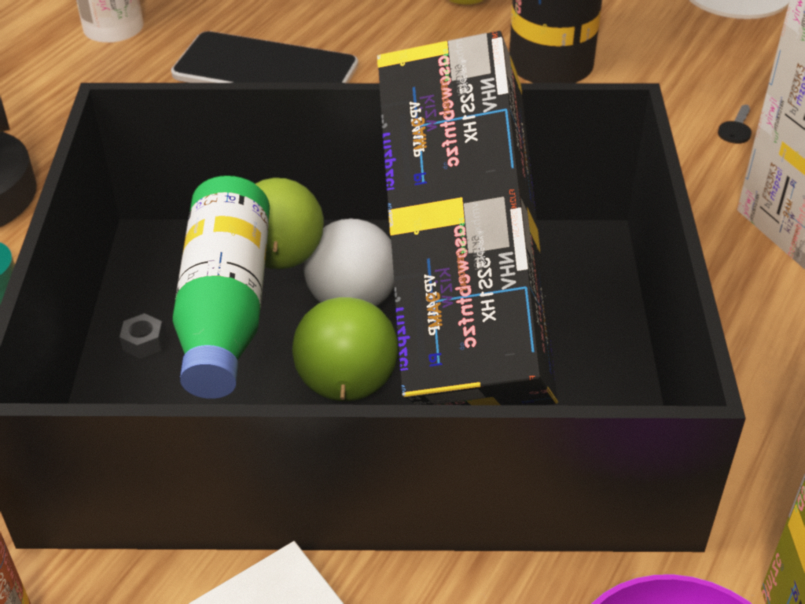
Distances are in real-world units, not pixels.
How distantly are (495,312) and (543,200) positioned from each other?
273mm

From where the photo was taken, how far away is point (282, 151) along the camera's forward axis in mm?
845

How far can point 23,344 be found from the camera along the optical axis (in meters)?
0.673

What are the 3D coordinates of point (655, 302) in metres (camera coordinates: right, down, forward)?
(0.168, 0.000, 0.783)

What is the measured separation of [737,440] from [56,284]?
418 mm

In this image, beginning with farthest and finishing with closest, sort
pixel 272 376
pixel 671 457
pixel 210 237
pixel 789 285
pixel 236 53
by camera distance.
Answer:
pixel 236 53 > pixel 789 285 > pixel 272 376 > pixel 210 237 > pixel 671 457

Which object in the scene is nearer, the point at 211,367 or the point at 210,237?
the point at 211,367

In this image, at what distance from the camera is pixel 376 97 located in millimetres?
812

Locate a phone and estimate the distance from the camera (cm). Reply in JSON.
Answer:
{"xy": [259, 61], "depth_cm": 103.5}

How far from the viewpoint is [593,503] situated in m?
0.649

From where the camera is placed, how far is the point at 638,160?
33.16 inches

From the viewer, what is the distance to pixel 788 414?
754 mm

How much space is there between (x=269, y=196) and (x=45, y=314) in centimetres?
15.5

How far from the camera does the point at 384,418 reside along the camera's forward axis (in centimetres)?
59.9

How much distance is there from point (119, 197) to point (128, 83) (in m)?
0.098

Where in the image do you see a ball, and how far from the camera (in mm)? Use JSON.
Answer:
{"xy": [351, 263], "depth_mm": 771}

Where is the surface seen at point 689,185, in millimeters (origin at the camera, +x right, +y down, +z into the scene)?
(225, -91, 921)

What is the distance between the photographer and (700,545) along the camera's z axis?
67.6cm

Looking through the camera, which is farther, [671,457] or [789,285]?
[789,285]
